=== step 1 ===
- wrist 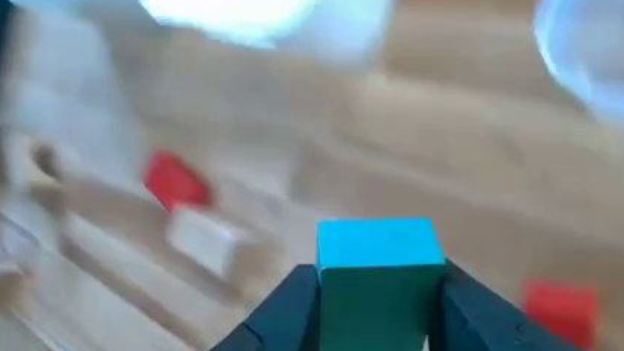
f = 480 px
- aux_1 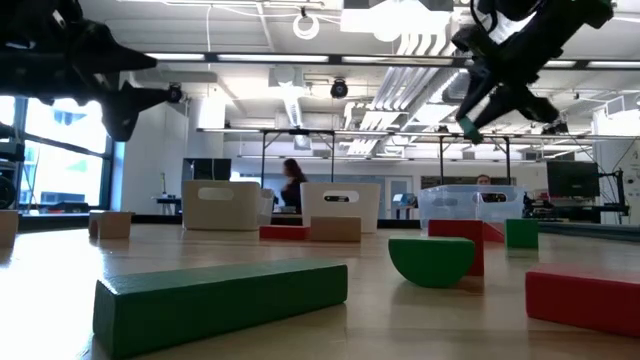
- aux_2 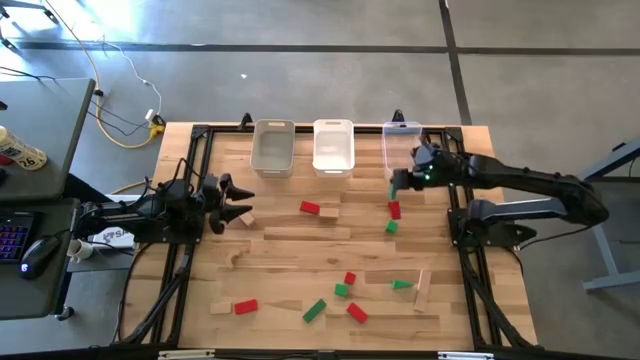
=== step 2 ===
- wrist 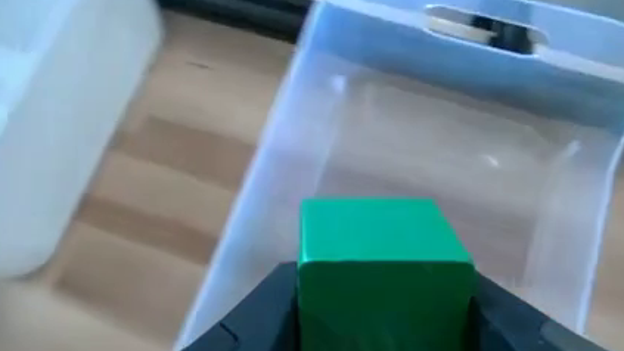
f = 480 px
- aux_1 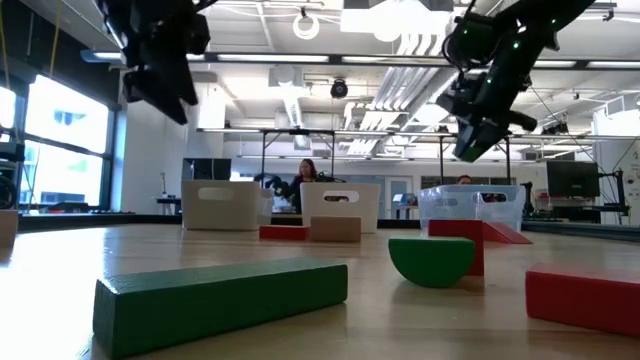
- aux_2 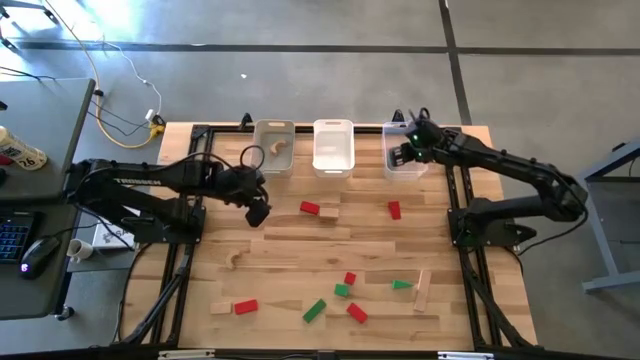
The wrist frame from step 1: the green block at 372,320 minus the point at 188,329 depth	-268 millimetres
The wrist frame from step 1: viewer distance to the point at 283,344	67 millimetres
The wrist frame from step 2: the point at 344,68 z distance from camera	278 millimetres
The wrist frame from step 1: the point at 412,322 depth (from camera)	97 millimetres
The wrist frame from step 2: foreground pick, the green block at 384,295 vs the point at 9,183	the green block at 384,295
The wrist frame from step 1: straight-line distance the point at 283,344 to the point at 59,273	480 millimetres
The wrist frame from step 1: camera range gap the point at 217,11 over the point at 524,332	214 millimetres
